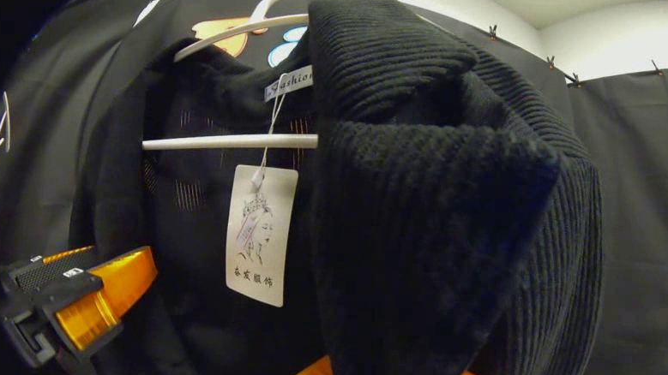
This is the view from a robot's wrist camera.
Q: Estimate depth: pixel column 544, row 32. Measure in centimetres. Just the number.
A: 170
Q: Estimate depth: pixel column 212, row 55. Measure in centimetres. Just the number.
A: 20
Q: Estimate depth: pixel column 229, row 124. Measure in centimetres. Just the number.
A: 19
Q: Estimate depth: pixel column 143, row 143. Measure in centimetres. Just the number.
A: 17
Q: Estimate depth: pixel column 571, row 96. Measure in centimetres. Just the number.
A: 98
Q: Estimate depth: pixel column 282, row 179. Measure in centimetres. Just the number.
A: 16
